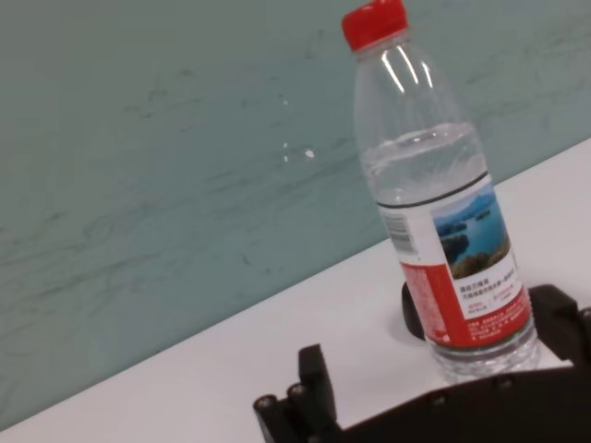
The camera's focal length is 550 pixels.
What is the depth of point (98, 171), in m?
0.510
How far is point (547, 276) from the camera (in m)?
0.426
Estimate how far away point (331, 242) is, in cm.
60.0
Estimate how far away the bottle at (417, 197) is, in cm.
28.2
